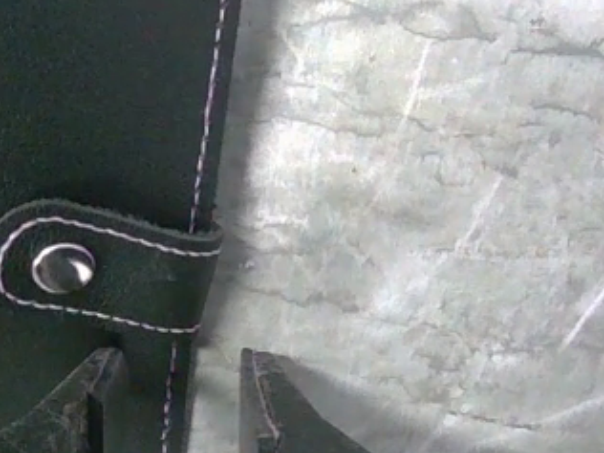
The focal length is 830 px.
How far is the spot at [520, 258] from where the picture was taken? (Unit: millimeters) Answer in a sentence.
The depth of the spot at [520, 258] is 137 mm.
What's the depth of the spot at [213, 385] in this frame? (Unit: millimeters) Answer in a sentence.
From the viewpoint of this photo, the spot at [213, 385] is 155 mm away.
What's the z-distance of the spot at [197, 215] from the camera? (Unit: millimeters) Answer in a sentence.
The spot at [197, 215] lies at roughly 135 mm from the camera.
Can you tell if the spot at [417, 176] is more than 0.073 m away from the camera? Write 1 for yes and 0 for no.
1
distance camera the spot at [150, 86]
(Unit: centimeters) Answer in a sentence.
The distance between the lens and the spot at [150, 86] is 12.4 cm.
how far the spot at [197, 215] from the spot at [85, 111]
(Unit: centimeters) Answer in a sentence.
The spot at [197, 215] and the spot at [85, 111] are 2.5 cm apart.
